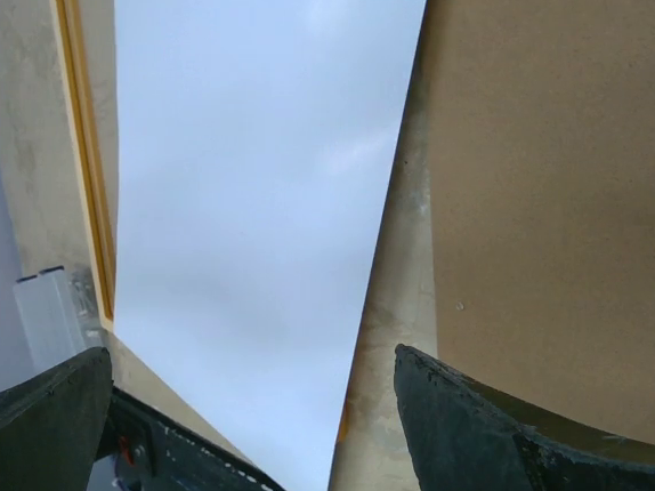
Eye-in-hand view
I need the distance between the fingertips and the white sheet located at <263, 72>. Measure in m. Reply in plain English. Measured at the fingertips, my distance to the white sheet located at <263, 72> is 0.221 m.
